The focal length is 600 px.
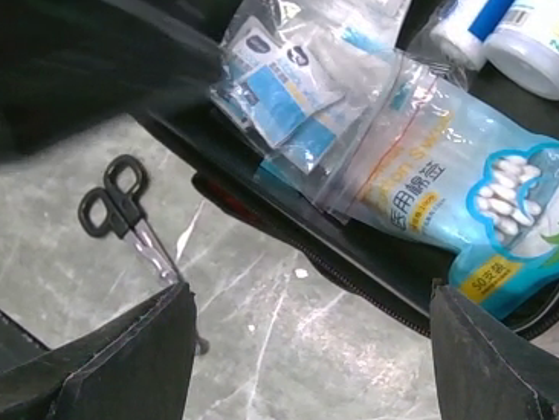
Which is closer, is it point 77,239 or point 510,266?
point 510,266

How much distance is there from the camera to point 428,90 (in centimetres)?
30.2

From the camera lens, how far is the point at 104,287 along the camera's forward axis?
16.53 inches

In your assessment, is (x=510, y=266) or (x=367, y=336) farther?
(x=367, y=336)

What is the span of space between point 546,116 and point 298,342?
0.593 feet

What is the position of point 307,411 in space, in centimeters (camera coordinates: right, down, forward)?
(1.6, 11.4, 33.6)

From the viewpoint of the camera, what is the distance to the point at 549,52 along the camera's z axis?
0.827 ft

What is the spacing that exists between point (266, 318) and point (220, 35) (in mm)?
168

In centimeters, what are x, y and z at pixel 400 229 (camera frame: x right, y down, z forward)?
(6.1, 1.0, 29.6)

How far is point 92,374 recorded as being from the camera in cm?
9.0

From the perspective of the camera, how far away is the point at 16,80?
0.178 m

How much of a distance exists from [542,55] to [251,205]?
144mm

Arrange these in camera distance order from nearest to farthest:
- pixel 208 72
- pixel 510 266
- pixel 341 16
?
pixel 208 72 < pixel 510 266 < pixel 341 16

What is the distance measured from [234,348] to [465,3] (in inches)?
9.12

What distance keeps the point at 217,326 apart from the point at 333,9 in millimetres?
198

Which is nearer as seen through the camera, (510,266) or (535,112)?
(510,266)

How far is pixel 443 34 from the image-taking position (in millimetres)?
289

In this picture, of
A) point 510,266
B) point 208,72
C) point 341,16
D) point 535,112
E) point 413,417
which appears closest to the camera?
point 208,72

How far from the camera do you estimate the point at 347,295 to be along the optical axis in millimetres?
334

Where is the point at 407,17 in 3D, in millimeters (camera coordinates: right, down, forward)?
(68, -103, 318)

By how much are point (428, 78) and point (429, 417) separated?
0.175 metres

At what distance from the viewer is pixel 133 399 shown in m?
0.105

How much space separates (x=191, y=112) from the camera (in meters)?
0.347
